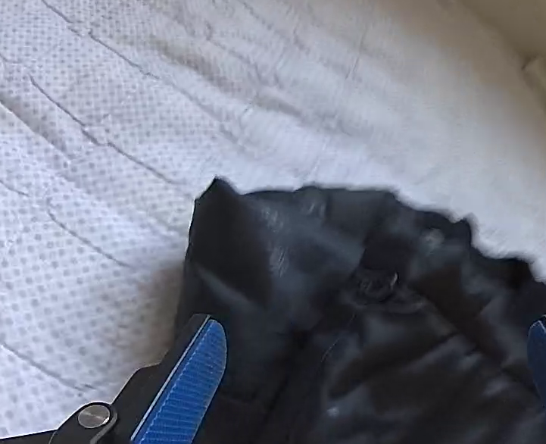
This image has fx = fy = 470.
1. Distance of the spot at pixel (229,439) relative to the spot at pixel (110,334)? Report lengths in inches.
3.0 inches
2. The spot at pixel (76,317) is less than 4 inches from camera, true?
No
3. Given 5 inches, is the spot at pixel (110,334) nearer the camera than that?
No
4. Give me the difference in range between the spot at pixel (482,3) and the spot at pixel (229,439), the first being farther. Report lengths in inches.
22.2 inches
5. Less than 4.9 inches from the camera: is that where the spot at pixel (108,213) is?
No
6. How much depth separates the spot at pixel (249,282) from the spot at pixel (316,66)? Report lengths in inches.
8.3 inches
